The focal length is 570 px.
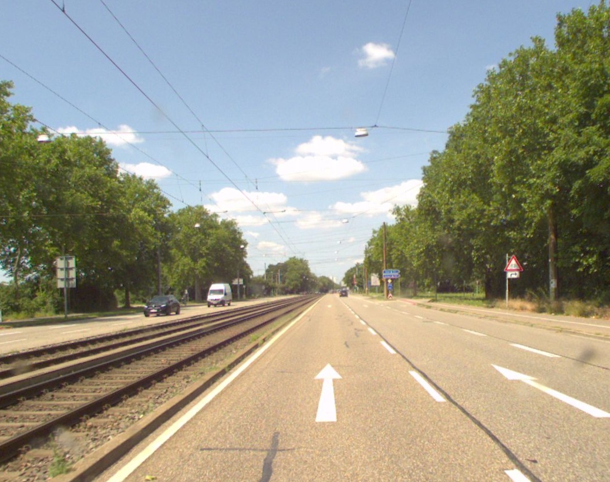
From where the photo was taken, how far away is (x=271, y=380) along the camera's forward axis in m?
9.57

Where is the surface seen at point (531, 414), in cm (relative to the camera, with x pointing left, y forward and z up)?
(-276, 669, -208)

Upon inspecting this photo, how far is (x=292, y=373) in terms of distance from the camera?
34.1 ft

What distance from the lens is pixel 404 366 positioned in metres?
11.1

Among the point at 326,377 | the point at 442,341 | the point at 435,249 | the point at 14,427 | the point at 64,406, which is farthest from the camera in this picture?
the point at 435,249

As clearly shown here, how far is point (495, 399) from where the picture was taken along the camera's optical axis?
25.2 feet

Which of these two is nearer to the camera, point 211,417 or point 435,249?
point 211,417

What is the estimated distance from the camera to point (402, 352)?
13.7m

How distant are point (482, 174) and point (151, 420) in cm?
3612

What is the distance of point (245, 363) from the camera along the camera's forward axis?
1200cm

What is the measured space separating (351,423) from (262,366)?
533 centimetres

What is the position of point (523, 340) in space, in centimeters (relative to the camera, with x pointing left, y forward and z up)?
(-653, 1656, -294)

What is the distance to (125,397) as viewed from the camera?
801cm

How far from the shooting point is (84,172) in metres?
56.3

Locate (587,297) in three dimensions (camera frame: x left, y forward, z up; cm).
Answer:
(-1573, 3091, -312)

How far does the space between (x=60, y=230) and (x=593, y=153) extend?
40.5 metres

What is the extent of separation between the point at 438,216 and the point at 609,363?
155 feet

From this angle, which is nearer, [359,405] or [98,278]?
[359,405]

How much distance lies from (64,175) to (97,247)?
24.2 ft

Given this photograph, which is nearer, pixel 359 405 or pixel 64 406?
pixel 359 405

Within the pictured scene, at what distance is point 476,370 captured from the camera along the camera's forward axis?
10.5 m

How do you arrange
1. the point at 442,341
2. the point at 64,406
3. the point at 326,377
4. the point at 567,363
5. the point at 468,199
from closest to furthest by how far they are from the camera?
the point at 64,406
the point at 326,377
the point at 567,363
the point at 442,341
the point at 468,199

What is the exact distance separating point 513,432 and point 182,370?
280 inches
